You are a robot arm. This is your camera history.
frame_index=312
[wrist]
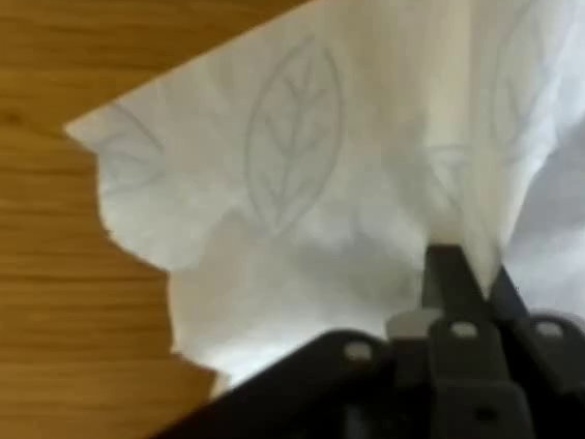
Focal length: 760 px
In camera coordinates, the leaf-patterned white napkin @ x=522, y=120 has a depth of 146 millimetres.
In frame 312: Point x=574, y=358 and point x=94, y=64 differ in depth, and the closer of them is point x=574, y=358.
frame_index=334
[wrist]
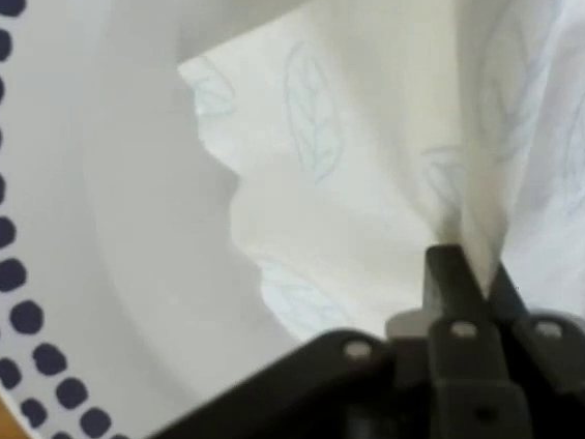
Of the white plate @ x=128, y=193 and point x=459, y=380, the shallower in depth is point x=459, y=380.
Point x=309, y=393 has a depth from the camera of 109 millimetres.
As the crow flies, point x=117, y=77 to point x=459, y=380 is 133 millimetres.
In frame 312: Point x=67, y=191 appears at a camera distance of 168 millimetres.
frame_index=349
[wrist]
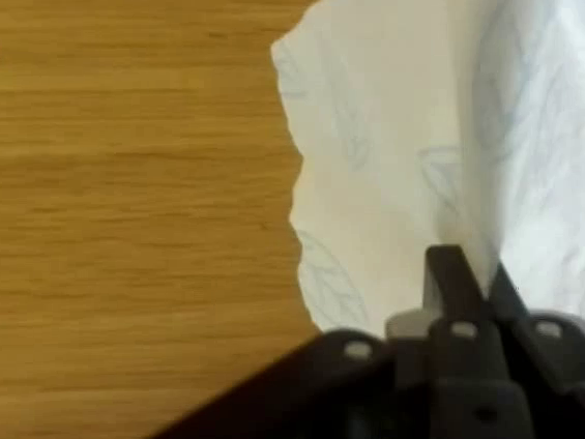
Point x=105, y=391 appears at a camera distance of 321 millimetres.
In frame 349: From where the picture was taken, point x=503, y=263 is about 151 millimetres away.
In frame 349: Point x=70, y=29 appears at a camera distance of 279 millimetres.
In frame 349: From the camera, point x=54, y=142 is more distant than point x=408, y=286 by 122 millimetres.
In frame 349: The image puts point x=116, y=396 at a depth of 321 millimetres.
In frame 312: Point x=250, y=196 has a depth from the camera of 163 millimetres.
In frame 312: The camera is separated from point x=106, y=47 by 165 millimetres.
